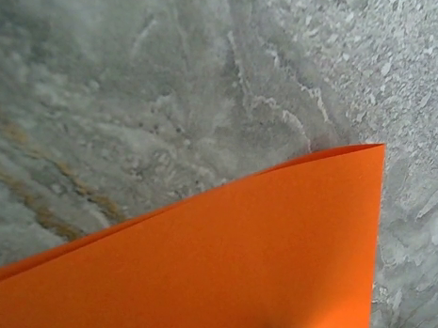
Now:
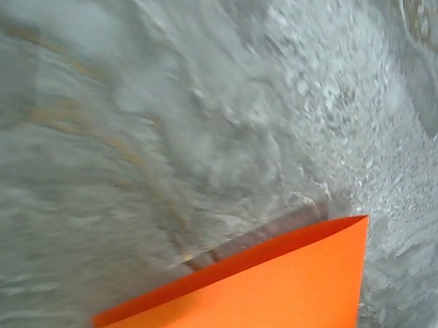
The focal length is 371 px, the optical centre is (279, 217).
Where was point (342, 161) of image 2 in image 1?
[345, 54]
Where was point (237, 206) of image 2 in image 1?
[150, 111]
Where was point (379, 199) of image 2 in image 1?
[398, 130]
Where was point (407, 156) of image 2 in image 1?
out of view
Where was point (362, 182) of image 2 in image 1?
[375, 98]
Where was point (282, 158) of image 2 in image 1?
[236, 25]
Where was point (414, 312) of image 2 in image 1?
[435, 292]
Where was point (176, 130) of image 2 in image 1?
out of view
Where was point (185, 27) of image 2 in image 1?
out of view
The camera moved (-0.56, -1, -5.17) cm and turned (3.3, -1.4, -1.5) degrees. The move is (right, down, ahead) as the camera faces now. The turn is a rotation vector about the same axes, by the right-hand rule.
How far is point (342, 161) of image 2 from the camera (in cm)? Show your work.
In image 1: (345, 54)
Lens distortion: small
Corrected for the turn = (345, 54) rotated by (-3.3, 1.4, 1.5) degrees = (357, 80)
Parallax in y = 80 - 161 = -81 px
Pixels from centre = 80 - 217 = -137 px
Depth = (focal length · move down - pixels from centre · move ahead) / parallax = (371 · (-1) - (-137) · (-5.17)) / (-81) = (-371 - 708.29) / (-81) = -1079.29 / (-81) = 13.3 cm
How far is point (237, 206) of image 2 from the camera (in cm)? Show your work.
In image 1: (150, 111)
Lens distortion: small
Corrected for the turn = (150, 111) rotated by (-3.3, 1.4, 1.5) degrees = (164, 131)
Parallax in y = 131 - 206 = -75 px
Pixels from centre = 131 - 217 = -86 px
Depth = (focal length · move down - pixels from centre · move ahead) / parallax = (371 · (-1) - (-86) · (-5.17)) / (-75) = (-371 - 444.62) / (-75) = -815.62 / (-75) = 10.9 cm
